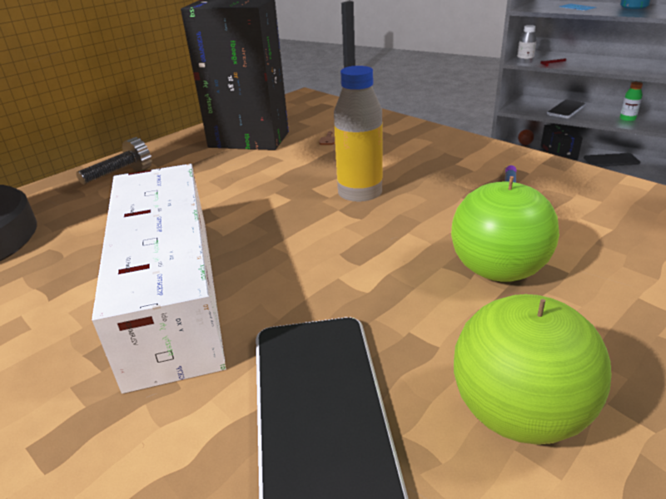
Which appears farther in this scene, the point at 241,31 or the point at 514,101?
the point at 514,101

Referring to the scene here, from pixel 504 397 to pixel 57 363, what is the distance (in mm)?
300

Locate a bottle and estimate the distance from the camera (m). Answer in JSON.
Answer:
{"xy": [358, 136], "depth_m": 0.510}

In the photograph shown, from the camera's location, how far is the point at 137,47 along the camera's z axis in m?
0.739

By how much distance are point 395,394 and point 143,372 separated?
0.162m

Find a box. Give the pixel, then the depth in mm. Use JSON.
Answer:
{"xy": [156, 282], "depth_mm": 343}

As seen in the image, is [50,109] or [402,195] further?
[50,109]

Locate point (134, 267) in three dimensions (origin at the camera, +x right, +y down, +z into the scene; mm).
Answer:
(-132, 12, 358)

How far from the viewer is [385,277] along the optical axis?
442 mm

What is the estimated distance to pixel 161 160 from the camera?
2.160 feet

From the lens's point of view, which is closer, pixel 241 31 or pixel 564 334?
pixel 564 334

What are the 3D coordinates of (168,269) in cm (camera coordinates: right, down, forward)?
(-10.8, 1.3, 35.3)

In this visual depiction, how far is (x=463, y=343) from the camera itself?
0.298 metres

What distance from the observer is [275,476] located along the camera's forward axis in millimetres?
289

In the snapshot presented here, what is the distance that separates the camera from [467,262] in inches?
16.28

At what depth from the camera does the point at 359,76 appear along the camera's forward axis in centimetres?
48.6

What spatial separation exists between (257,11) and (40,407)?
43.7cm

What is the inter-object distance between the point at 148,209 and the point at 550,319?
303mm

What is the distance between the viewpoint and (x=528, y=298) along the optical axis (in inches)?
11.74
